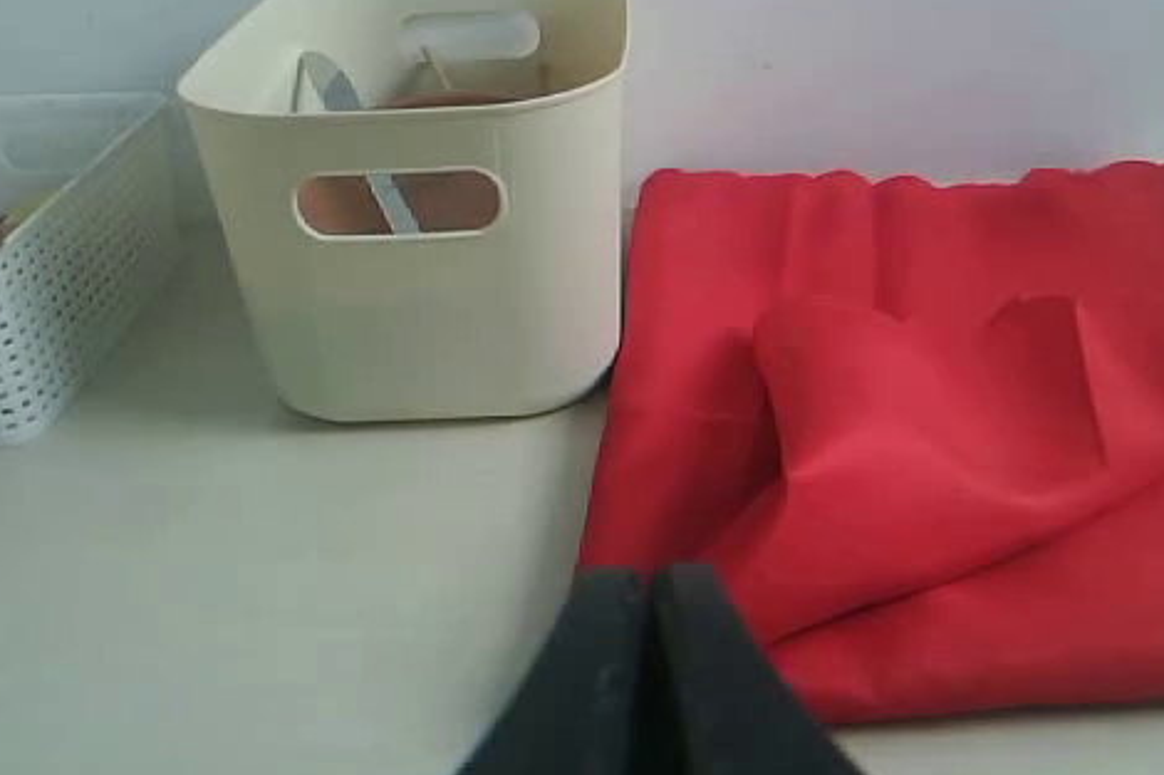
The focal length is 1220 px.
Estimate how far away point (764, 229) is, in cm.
64.1
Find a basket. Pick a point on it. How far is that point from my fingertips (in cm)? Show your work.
Where the fingertips would meet: at (644, 661), depth: about 12.0 cm
Basket: at (427, 323), depth: about 48.9 cm
Ahead = object depth - fingertip depth = 48.9 - 12.0 = 36.9 cm
Right of the fingertips: about -8.2 cm
Down from the fingertips: about -3.2 cm
Straight-line distance = sqrt(ahead^2 + right^2 + down^2) = sqrt(36.9^2 + (-8.2)^2 + (-3.2)^2) = 37.9 cm
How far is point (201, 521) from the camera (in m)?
0.468
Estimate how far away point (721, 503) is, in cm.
43.3
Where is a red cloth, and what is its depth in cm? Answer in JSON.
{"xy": [1048, 439], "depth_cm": 43.8}
